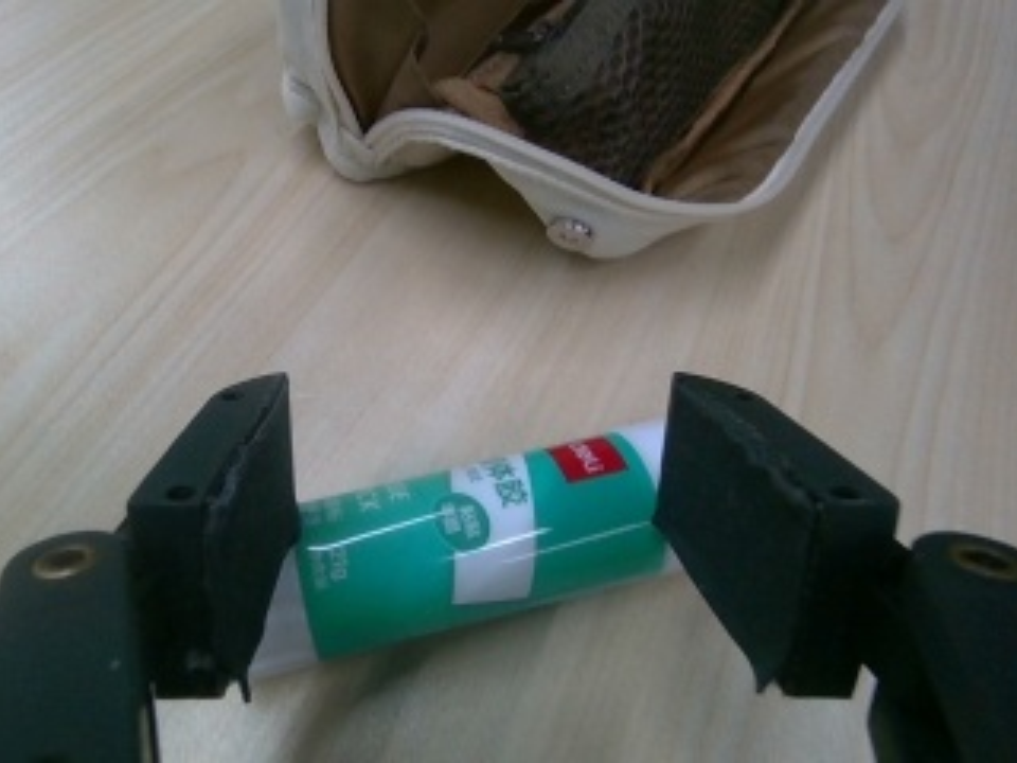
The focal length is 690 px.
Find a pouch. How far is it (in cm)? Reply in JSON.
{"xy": [640, 106], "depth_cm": 15.5}
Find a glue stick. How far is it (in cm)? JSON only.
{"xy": [433, 551], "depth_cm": 10.9}
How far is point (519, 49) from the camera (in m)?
0.151
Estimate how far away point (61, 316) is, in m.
0.159
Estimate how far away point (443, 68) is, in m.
0.148
